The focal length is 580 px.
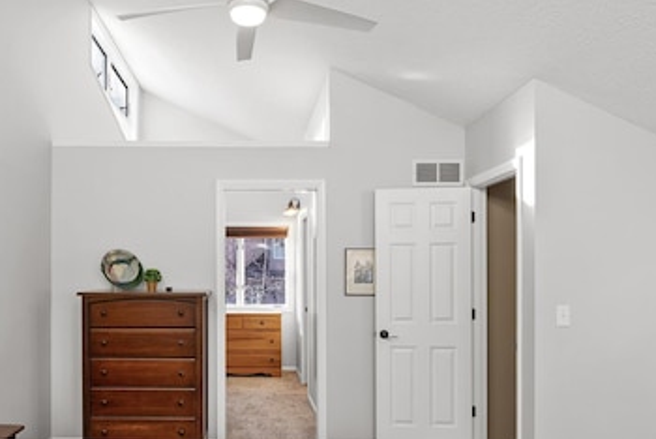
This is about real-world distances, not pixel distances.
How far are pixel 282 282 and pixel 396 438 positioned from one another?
14.3 ft

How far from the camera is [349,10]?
3.74 meters

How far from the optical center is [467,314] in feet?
15.1

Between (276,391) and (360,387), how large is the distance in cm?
253

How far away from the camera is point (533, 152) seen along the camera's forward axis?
370 centimetres

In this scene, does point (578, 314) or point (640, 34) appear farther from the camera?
point (578, 314)

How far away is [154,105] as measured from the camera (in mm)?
8131

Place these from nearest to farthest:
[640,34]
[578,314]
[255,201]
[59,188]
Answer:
[640,34]
[578,314]
[59,188]
[255,201]

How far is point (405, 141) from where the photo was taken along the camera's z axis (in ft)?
15.9

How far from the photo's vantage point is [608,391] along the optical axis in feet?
11.7

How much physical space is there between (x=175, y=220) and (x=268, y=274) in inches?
164

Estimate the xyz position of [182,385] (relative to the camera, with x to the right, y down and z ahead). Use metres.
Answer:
(-1.02, 1.16, 3.86)

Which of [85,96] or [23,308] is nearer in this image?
[23,308]

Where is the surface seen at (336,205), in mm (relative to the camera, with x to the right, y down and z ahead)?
(46, -98, 4672)

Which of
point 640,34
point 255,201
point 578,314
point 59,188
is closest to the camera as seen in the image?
point 640,34

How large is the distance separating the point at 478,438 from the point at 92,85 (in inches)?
177

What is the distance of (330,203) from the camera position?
4.66 metres

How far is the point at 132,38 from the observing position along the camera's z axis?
5.81 metres

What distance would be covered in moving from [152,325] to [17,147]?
149cm

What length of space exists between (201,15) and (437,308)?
2.89 metres

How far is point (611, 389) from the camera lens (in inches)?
140

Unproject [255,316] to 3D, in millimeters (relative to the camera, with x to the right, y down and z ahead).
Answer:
(-1023, 1357, 7923)
